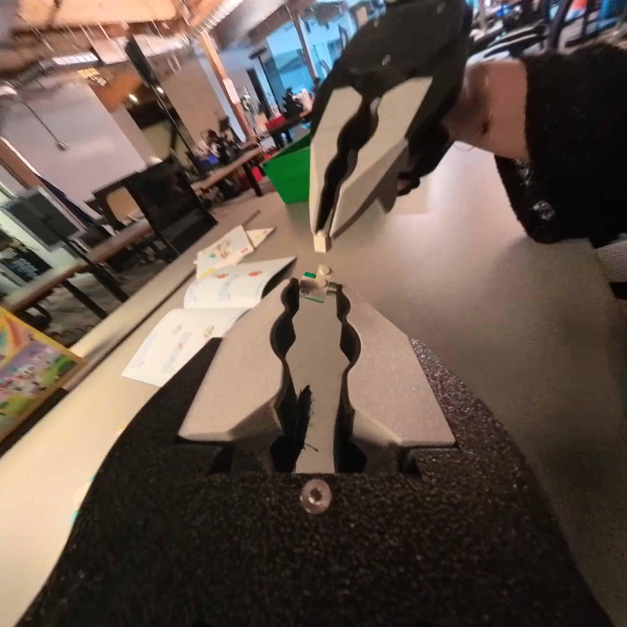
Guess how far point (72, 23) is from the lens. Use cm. 395.9 centimetres
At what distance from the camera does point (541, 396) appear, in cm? 15.2 centimetres
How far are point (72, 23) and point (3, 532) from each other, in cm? 677.4 centimetres
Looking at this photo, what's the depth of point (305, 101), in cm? 407.9 centimetres
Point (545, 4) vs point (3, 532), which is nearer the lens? point (3, 532)
